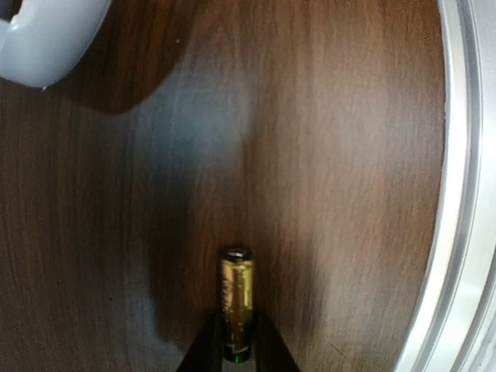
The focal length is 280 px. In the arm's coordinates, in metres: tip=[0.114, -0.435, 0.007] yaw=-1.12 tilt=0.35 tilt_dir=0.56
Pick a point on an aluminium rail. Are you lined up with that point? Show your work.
Aluminium rail: pixel (454, 223)
Going straight down, the gripper lands at: (239, 326)
Error right in the image ≈ 0.085 m
Error up in the image ≈ 0.036 m
Image right, in the arm's axes = (cos(yaw), sin(yaw)) = (cos(-1.12), sin(-1.12)) = (0.436, -0.900)
Image up, in the arm's axes = (-sin(yaw), cos(yaw)) = (0.900, 0.436)
Move = error right × image right + error up × image up = 0.085 × (0.436, -0.900) + 0.036 × (0.900, 0.436) = (0.069, -0.061) m
Target = tip + move = (0.114, -0.435) + (0.069, -0.061) = (0.183, -0.496) m
Distance to move = √(0.069² + (-0.061)²) = 0.092 m
Lined up (within 0.02 m)? 0.092 ≥ 0.02, so no
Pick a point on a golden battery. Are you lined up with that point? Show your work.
Golden battery: pixel (235, 313)
Going straight down, the gripper lands at: (239, 326)
Error right in the image ≈ -0.001 m
Error up in the image ≈ 0.008 m
Image right, in the arm's axes = (cos(yaw), sin(yaw)) = (cos(-1.12), sin(-1.12)) = (0.436, -0.900)
Image up, in the arm's axes = (-sin(yaw), cos(yaw)) = (0.900, 0.436)
Move = error right × image right + error up × image up = -0.001 × (0.436, -0.900) + 0.008 × (0.900, 0.436) = (0.007, 0.004) m
Target = tip + move = (0.114, -0.435) + (0.007, 0.004) = (0.121, -0.431) m
Distance to move = √(0.007² + 0.004²) = 0.008 m
Lined up (within 0.02 m)? 0.008 < 0.02, so yes
